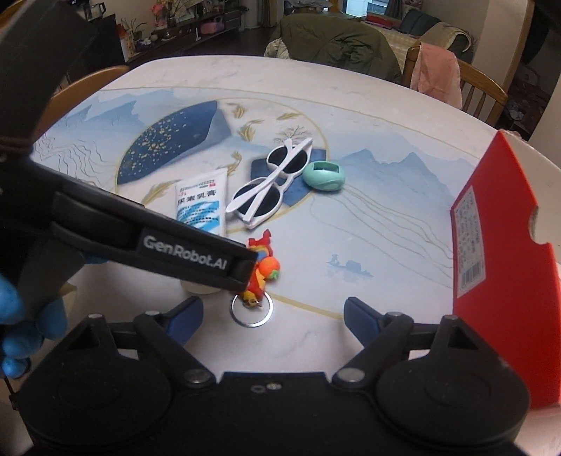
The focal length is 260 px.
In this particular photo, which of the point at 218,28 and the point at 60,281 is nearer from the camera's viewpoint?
the point at 60,281

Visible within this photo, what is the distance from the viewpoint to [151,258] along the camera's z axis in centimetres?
9.6

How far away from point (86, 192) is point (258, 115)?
28.7cm

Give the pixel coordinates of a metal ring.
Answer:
[251, 309]

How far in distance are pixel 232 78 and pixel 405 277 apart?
0.418 meters

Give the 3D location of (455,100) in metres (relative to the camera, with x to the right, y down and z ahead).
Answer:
(0.714, -0.553, 0.745)

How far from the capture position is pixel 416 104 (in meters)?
0.369

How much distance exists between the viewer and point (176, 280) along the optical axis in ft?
0.621

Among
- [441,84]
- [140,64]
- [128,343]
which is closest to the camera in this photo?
[128,343]

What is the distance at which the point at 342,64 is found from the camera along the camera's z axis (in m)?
0.935

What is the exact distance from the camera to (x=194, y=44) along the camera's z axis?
251.3cm

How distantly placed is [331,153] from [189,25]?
3530 millimetres

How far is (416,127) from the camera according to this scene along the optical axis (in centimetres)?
32.2

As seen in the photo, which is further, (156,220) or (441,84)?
(441,84)

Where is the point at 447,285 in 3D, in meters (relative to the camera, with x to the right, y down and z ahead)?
(0.148, 0.039, 0.188)

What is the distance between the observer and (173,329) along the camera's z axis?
9.8 centimetres

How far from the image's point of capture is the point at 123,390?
4.5cm

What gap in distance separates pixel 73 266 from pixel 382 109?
0.418m
